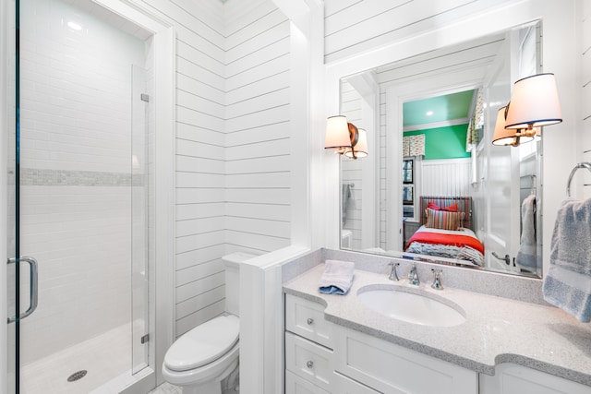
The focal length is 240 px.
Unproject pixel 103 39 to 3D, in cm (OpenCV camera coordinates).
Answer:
(-168, -139, 214)

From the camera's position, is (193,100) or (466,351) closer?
(466,351)

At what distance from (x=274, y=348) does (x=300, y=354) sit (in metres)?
0.13

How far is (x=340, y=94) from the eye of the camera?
1.57m

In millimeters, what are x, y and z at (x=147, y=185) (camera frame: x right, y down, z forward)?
(-1035, -77, 1704)

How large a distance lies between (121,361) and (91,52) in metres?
2.55

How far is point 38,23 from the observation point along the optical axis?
176 cm

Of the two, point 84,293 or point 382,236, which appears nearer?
point 382,236

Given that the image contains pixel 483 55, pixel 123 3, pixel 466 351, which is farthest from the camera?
pixel 123 3

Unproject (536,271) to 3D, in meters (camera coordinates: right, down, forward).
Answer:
(1.01, 0.31, 1.02)

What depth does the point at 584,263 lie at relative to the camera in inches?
28.6

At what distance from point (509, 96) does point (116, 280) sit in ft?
10.2

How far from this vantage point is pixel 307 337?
44.9 inches

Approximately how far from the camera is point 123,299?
2301 mm

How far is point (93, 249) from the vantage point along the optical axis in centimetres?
213

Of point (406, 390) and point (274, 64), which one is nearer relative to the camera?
point (406, 390)

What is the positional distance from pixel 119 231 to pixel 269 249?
151cm

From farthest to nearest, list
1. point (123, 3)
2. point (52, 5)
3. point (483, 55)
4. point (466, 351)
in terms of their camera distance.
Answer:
point (52, 5) > point (123, 3) > point (483, 55) > point (466, 351)

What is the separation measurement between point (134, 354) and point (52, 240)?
1.13 meters

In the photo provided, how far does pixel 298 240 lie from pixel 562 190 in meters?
1.21

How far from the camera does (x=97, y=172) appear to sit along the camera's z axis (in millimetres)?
2141

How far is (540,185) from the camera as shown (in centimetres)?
100

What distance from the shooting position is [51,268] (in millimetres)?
1903
